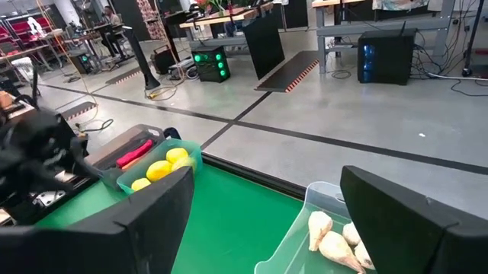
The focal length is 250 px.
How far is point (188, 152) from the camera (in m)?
0.685
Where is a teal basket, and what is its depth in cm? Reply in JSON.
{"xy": [136, 172], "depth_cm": 65.5}
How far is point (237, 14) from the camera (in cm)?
334.1
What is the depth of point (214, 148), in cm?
235.5
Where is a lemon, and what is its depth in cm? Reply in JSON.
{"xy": [160, 168], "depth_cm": 63.7}
